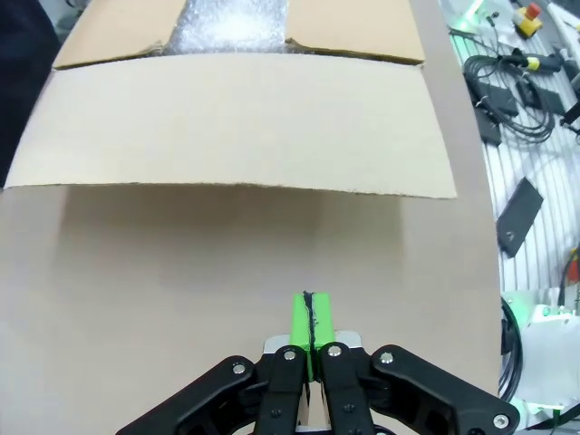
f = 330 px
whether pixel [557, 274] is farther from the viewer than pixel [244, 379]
yes
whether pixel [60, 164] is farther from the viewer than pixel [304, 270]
no
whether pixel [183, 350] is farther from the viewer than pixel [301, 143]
yes
